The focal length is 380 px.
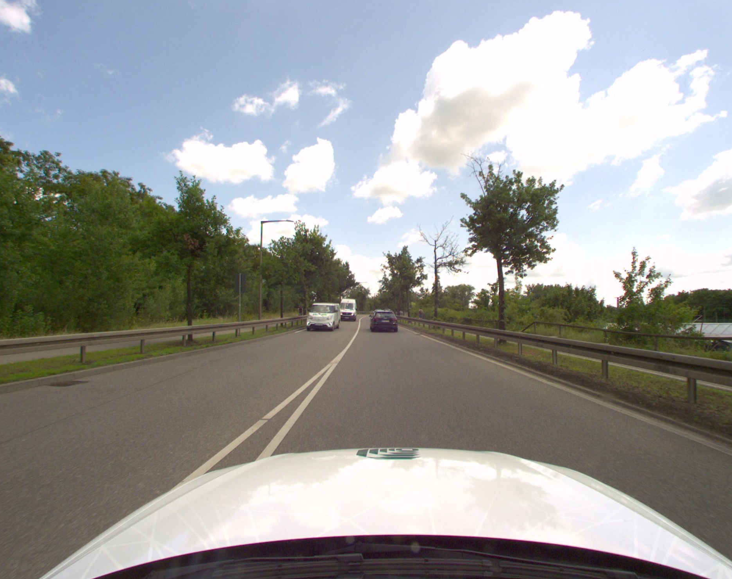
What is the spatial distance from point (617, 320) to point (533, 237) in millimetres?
4183

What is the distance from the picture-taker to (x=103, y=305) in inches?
674

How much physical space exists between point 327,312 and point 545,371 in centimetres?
1905

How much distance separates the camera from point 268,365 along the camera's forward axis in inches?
403

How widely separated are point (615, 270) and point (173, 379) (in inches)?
536

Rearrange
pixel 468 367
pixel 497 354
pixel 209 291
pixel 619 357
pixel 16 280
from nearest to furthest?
pixel 619 357 < pixel 468 367 < pixel 497 354 < pixel 16 280 < pixel 209 291

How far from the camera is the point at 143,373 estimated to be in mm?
9233

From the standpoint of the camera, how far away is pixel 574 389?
675cm

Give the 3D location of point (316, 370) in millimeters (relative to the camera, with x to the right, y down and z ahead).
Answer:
(-1161, 1971, 9270)

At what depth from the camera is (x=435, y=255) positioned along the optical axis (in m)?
27.4

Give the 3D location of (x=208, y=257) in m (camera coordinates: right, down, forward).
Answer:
(-5.90, -1.18, 14.69)

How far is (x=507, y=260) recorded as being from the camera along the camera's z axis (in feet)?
49.3

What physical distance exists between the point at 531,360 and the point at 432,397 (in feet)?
14.0

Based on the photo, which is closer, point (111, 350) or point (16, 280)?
point (111, 350)

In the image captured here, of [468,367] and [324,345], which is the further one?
[324,345]

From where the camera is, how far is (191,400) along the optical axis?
6444mm

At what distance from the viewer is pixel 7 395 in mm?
7158

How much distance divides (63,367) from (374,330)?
1654 cm

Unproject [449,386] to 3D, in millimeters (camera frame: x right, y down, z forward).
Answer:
(1653, 1846, 7205)

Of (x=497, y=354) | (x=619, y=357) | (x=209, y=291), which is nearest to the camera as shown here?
(x=619, y=357)

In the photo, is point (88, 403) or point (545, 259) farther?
point (545, 259)

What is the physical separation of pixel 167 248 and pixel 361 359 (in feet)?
31.8

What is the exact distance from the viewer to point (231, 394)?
6813 mm
